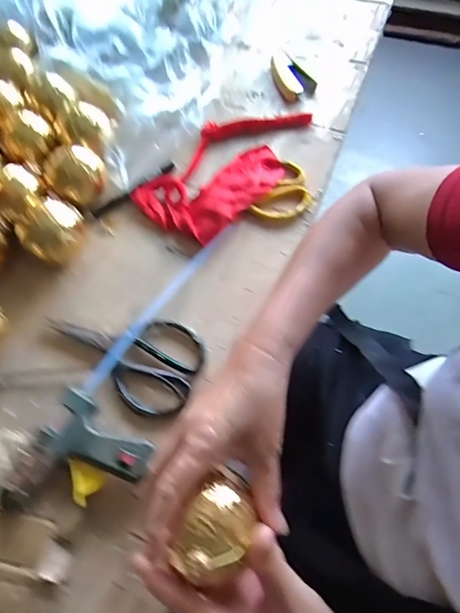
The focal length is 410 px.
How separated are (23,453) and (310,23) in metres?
0.773

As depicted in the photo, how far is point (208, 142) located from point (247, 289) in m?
0.250

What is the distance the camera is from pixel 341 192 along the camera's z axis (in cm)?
150.9

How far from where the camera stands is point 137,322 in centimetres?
46.6

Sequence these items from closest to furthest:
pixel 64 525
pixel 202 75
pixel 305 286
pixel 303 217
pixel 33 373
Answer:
1. pixel 305 286
2. pixel 64 525
3. pixel 33 373
4. pixel 303 217
5. pixel 202 75

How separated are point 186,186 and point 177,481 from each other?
37.2 centimetres

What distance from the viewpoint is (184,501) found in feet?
0.994

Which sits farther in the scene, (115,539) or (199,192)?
(199,192)

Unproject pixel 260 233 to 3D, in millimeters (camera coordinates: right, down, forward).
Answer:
(38, -96, 517)

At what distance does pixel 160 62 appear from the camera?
59.5 centimetres

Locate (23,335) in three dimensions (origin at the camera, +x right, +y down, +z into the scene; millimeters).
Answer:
(-233, 31, 458)

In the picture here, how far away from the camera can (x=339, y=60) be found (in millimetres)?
665

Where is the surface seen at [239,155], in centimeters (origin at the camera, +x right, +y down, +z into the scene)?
(1.4, -22.2, 57.1)

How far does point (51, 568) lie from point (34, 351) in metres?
0.200

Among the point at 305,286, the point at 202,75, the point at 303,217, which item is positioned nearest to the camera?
the point at 305,286

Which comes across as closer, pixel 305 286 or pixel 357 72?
pixel 305 286

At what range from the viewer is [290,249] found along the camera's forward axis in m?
0.513

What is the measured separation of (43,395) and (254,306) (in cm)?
24.9

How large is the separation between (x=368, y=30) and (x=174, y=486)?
77.1cm

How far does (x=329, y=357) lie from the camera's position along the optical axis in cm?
60.0

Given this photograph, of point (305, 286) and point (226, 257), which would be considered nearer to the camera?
point (305, 286)

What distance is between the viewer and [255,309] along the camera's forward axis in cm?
48.3

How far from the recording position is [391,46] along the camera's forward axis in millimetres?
1800
